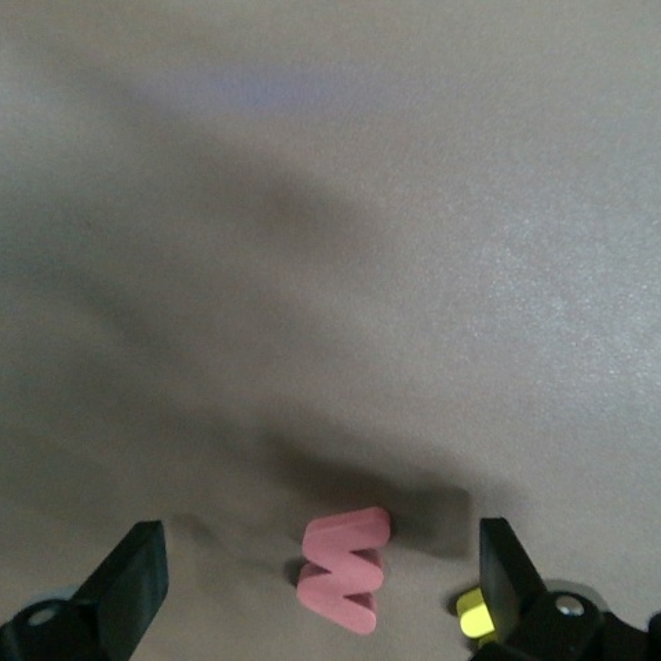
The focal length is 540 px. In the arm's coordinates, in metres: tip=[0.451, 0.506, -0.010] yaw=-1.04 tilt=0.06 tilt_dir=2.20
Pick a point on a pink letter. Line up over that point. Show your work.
Pink letter: pixel (344, 570)
Going straight down, the gripper lands at: (323, 526)
Error right in the image ≈ 0.008 m
Error up in the image ≈ -0.006 m
Image right, in the arm's axes = (cos(yaw), sin(yaw)) = (cos(-1.04), sin(-1.04)) = (0.506, -0.862)
Image up, in the arm's axes = (-sin(yaw), cos(yaw)) = (0.862, 0.506)
Move = error right × image right + error up × image up = 0.008 × (0.506, -0.862) + (-0.006) × (0.862, 0.506) = (-0.001, -0.010) m
New position = tip + move = (0.451, 0.506) + (-0.001, -0.010) = (0.450, 0.496) m
Length of the move = √((-0.001)² + (-0.010)²) = 0.010 m
Lined up already (within 0.02 m)? 0.010 < 0.02, so yes
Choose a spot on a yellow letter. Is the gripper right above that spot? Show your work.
Yellow letter: pixel (471, 614)
Going straight down, the gripper lands at: (323, 526)
Error right in the image ≈ 0.044 m
Error up in the image ≈ -0.022 m
Image right, in the arm's axes = (cos(yaw), sin(yaw)) = (cos(-1.04), sin(-1.04)) = (0.506, -0.862)
Image up, in the arm's axes = (-sin(yaw), cos(yaw)) = (0.862, 0.506)
Move = error right × image right + error up × image up = 0.044 × (0.506, -0.862) + (-0.022) × (0.862, 0.506) = (0.003, -0.049) m
New position = tip + move = (0.451, 0.506) + (0.003, -0.049) = (0.454, 0.457) m
Length of the move = √(0.003² + (-0.049)²) = 0.049 m
Lined up (within 0.02 m)? 0.049 ≥ 0.02, so no
